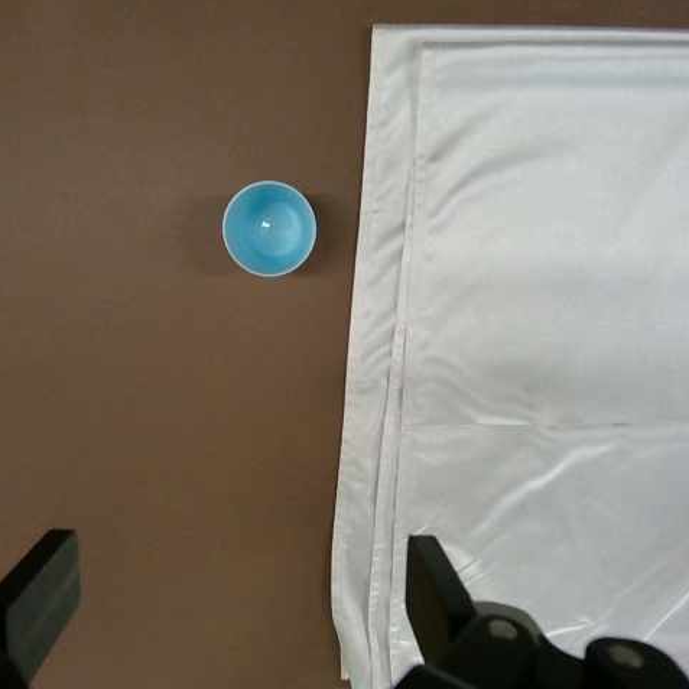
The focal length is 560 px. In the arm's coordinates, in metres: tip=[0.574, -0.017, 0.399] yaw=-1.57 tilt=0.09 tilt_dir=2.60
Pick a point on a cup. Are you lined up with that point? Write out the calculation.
Cup: pixel (270, 230)
Going straight down, the gripper lands at: (288, 343)
Gap right in the picture ≈ -0.015 m
Gap up in the picture ≈ 0.110 m
Picture right, in the arm's axes = (cos(yaw), sin(yaw)) = (cos(-1.57), sin(-1.57)) = (0.001, -1.000)
Picture up, in the arm's axes = (-sin(yaw), cos(yaw)) = (1.000, 0.001)
Move = gap right × picture right + gap up × picture up = -0.015 × (0.001, -1.000) + 0.110 × (1.000, 0.001) = (0.110, 0.015) m
Target = tip + move = (0.574, -0.017) + (0.110, 0.015) = (0.684, -0.002) m
Distance to move = √(0.110² + 0.015²) = 0.111 m
Lined up (within 0.02 m)? 0.111 ≥ 0.02, so no
